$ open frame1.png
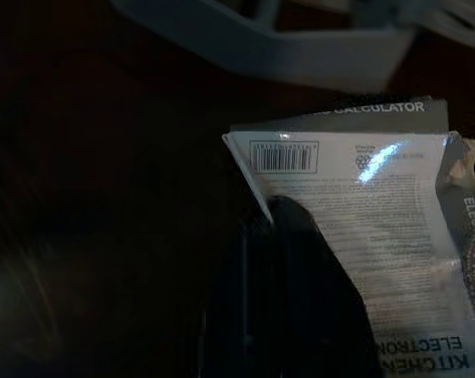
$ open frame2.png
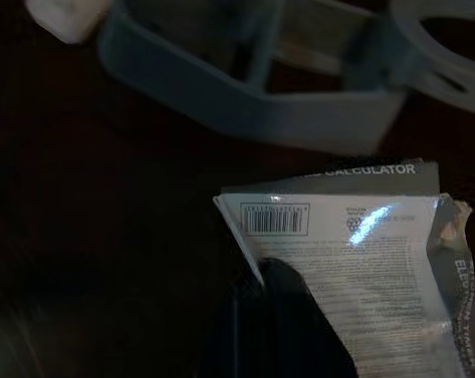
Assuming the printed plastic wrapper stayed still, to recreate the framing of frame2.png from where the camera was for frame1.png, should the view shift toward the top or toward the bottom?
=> toward the top
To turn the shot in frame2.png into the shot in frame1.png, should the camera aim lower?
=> yes
